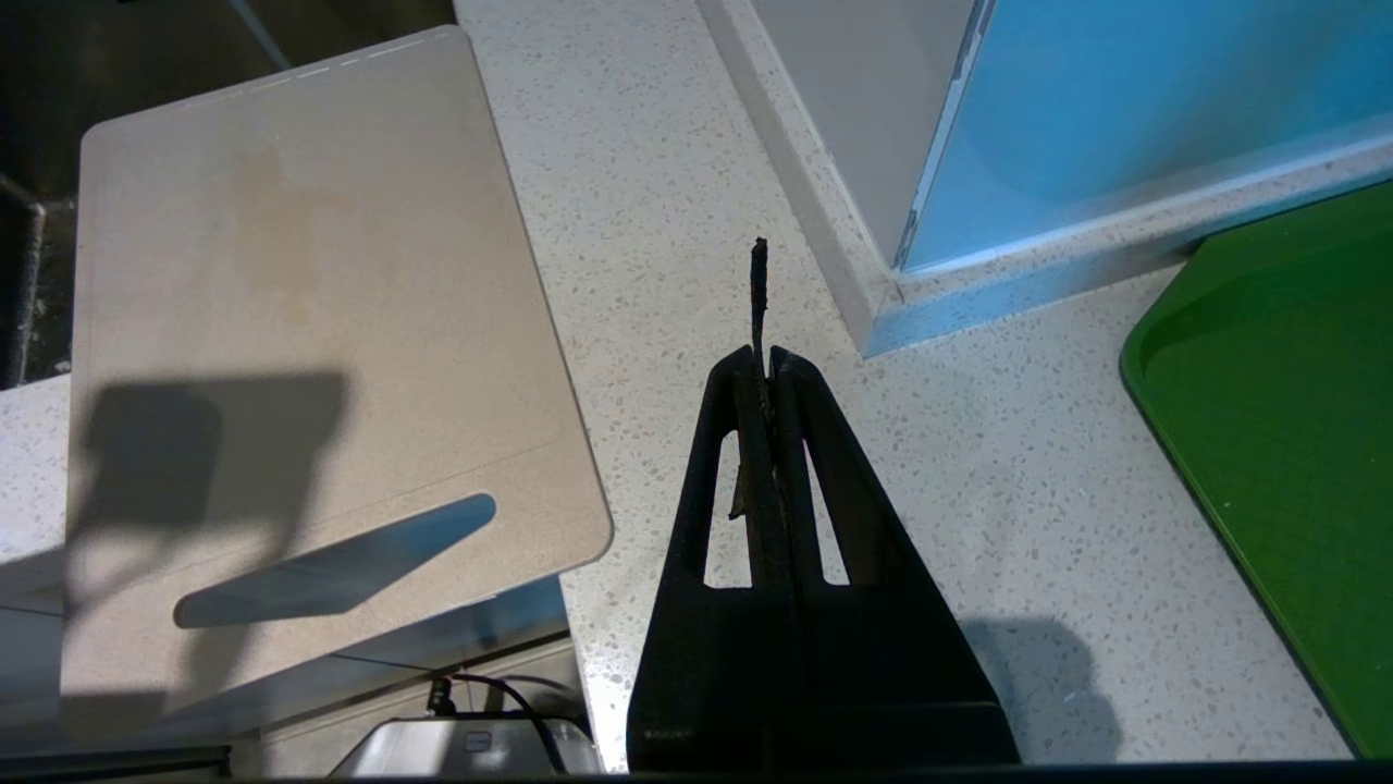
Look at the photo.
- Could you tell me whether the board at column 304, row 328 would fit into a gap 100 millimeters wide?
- No
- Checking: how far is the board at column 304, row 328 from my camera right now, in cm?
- 39.2 centimeters
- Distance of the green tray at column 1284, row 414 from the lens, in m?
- 0.337 meters
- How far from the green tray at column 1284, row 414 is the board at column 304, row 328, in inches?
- 20.3 inches
